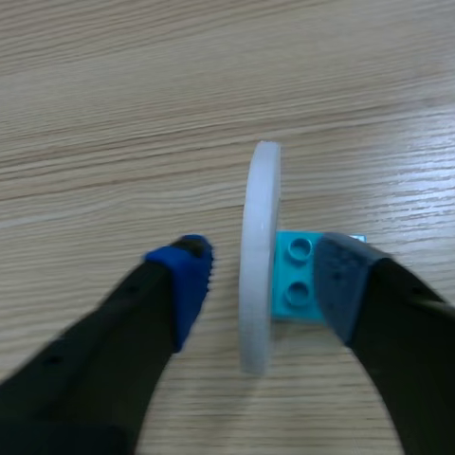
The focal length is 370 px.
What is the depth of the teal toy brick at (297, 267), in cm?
13.9
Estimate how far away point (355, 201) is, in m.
0.17
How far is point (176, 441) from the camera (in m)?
0.15
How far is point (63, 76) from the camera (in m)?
0.23
